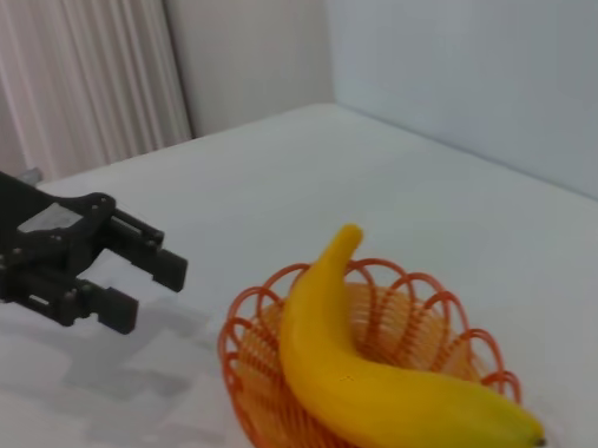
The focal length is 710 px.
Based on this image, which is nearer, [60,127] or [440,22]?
[440,22]

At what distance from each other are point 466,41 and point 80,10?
772 mm

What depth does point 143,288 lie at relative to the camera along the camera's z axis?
500 millimetres

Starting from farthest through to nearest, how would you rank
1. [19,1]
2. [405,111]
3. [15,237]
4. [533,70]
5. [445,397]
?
[19,1], [405,111], [533,70], [15,237], [445,397]

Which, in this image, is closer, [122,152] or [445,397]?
[445,397]

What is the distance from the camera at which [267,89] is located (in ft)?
3.288

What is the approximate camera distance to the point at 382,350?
1.285ft

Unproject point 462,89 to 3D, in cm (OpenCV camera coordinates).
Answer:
(14.2, -11.7, 62.3)

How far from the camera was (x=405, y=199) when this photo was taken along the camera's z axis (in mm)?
568

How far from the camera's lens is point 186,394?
0.387 metres

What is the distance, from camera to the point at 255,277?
1.610 ft

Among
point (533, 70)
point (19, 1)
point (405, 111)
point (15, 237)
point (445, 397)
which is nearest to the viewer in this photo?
point (445, 397)

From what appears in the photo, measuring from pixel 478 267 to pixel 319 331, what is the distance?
0.519ft

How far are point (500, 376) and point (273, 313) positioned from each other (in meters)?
0.123

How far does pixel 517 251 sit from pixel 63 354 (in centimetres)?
29.6

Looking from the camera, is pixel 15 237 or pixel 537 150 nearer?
pixel 15 237

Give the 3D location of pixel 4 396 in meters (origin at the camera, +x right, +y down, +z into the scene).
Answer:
(-0.167, 0.098, 0.409)

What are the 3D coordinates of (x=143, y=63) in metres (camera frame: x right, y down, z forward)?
(-0.274, -0.284, 1.254)

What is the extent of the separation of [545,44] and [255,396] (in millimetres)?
345

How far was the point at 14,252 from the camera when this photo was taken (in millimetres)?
352

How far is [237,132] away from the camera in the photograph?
31.15 inches

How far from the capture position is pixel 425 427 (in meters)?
0.285

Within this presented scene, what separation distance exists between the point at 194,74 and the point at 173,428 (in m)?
0.973
